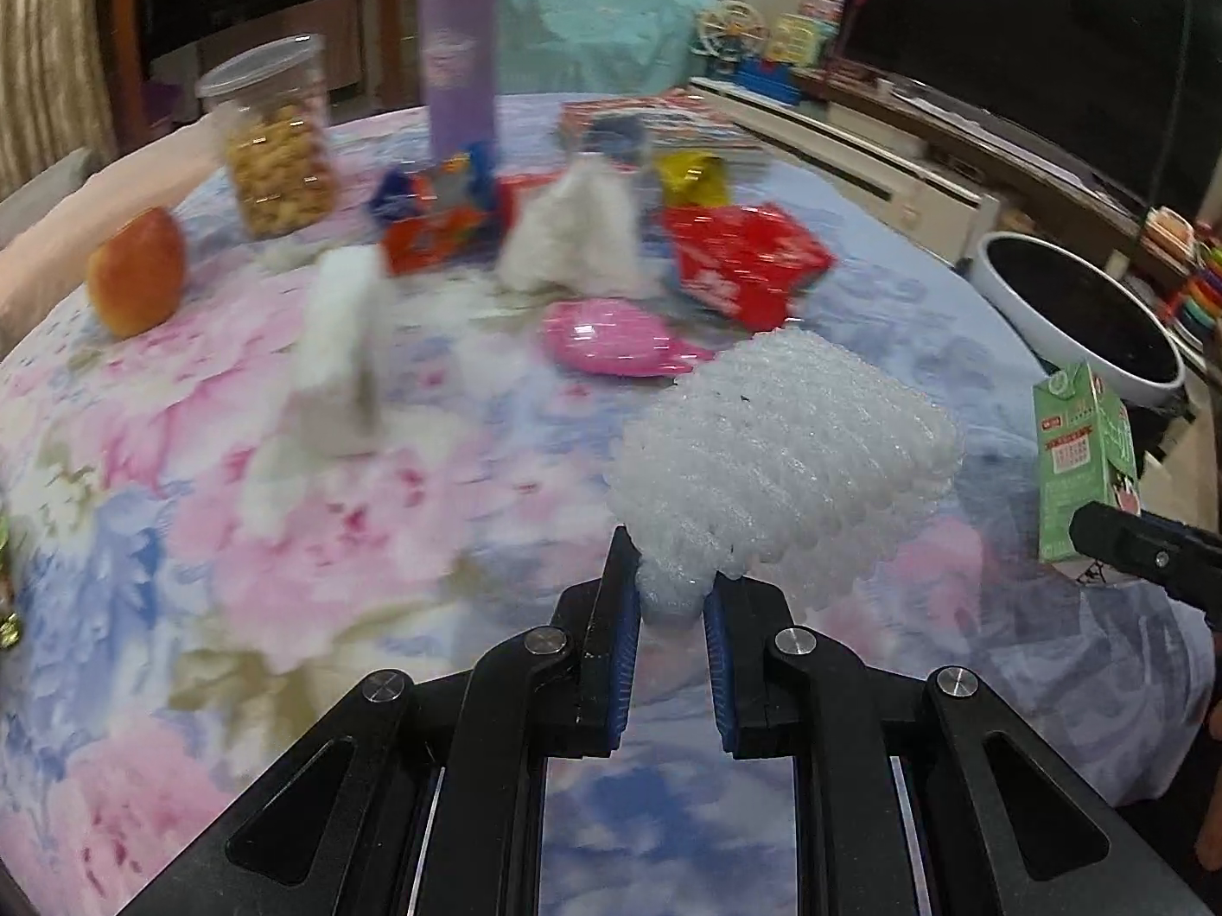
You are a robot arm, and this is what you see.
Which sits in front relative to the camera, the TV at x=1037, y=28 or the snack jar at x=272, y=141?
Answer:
snack jar
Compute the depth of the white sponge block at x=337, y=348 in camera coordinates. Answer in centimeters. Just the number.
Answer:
16.2
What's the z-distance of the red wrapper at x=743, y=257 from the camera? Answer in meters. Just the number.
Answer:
0.232
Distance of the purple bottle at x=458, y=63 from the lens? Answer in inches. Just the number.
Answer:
12.5
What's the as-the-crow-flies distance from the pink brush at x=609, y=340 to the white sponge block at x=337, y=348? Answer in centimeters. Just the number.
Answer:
11.4
